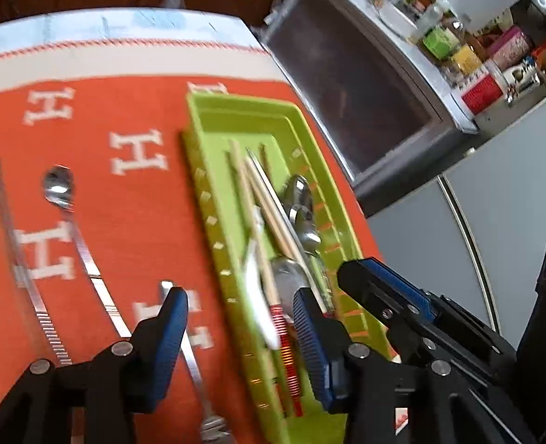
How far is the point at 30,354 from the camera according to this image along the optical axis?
4.76 inches

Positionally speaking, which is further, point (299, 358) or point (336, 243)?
point (336, 243)

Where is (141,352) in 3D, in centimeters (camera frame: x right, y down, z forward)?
(-3.9, 4.0, 7.4)

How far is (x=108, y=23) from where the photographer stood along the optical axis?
26.9 centimetres

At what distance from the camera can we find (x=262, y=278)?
21.6 cm

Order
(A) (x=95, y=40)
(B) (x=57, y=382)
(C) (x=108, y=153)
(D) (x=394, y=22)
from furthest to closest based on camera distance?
(D) (x=394, y=22) → (A) (x=95, y=40) → (C) (x=108, y=153) → (B) (x=57, y=382)

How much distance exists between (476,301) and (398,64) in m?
0.551

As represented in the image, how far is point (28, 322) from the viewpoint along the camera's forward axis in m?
0.129

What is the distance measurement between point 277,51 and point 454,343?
0.883m

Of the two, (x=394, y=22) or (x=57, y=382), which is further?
(x=394, y=22)

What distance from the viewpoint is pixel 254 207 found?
0.241 metres

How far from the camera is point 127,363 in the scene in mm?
66

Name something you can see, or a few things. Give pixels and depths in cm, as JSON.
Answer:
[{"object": "small spoon", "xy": [59, 187], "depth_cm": 16.5}, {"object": "metal chopstick", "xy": [17, 252], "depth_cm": 13.9}, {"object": "orange cloth", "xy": [126, 206], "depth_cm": 19.8}, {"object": "fork", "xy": [200, 382], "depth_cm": 17.4}, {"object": "green tray", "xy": [211, 168], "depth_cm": 20.1}]

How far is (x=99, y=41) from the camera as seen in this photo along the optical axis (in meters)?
0.246

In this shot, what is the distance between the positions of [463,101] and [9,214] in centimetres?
79.5

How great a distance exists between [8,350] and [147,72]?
0.295 m

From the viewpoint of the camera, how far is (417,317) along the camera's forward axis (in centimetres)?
11.7

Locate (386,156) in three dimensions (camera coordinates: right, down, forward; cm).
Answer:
(26.8, -14.9, 61.8)
